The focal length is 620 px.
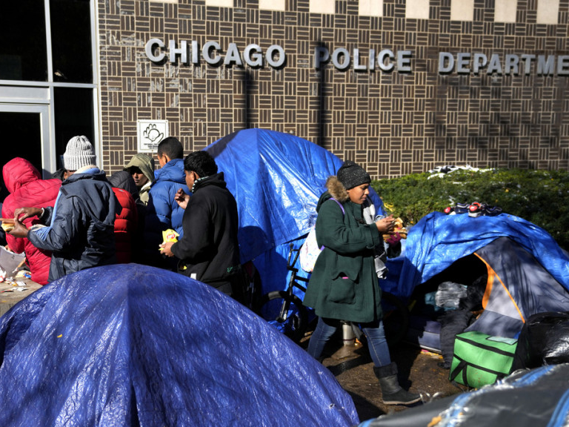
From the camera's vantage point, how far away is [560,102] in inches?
443

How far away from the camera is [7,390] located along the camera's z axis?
2.86 m

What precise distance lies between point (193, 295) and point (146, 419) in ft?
2.27

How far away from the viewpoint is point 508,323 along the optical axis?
204 inches

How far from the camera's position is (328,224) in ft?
14.3

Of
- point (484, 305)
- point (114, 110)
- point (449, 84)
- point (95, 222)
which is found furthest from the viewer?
point (449, 84)

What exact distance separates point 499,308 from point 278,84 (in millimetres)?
5707

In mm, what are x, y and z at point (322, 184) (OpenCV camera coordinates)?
(393, -301, 6385)

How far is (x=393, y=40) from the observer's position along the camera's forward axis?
405 inches

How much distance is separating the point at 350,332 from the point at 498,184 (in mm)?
3483

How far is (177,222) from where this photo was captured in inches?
221

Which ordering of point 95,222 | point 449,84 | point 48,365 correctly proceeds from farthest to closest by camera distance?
point 449,84 → point 95,222 → point 48,365

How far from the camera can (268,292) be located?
19.7 feet

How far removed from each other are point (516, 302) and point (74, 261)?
354 centimetres

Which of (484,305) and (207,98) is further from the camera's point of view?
(207,98)

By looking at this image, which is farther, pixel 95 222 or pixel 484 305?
pixel 484 305

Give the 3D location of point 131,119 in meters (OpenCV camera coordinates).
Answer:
(-2.24, -1.37, 9.11)

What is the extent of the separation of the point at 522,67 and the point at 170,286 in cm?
981

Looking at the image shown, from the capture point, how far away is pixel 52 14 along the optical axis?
8904 millimetres

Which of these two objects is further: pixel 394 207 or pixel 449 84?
pixel 449 84

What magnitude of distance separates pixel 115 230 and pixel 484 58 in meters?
8.07

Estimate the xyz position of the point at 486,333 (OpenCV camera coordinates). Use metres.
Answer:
(1.68, 1.00, 5.14)

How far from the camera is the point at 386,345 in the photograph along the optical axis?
4.49 meters
